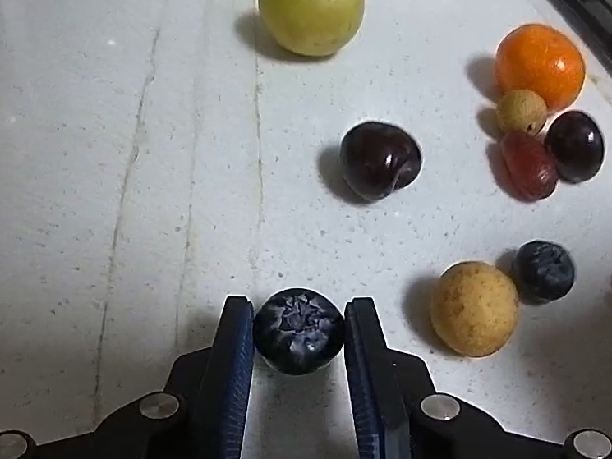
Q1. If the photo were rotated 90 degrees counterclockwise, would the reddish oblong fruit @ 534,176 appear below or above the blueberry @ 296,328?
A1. above

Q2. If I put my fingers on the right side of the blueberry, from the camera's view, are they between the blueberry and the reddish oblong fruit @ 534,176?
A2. yes

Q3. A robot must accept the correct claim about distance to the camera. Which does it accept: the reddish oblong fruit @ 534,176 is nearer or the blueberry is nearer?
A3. the blueberry is nearer

